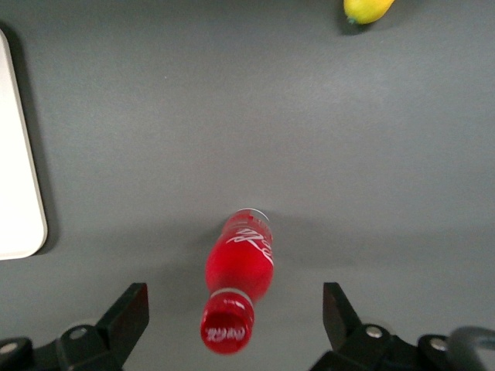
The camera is 0.326 meters above the table.
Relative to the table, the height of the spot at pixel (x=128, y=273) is 0.000 meters.
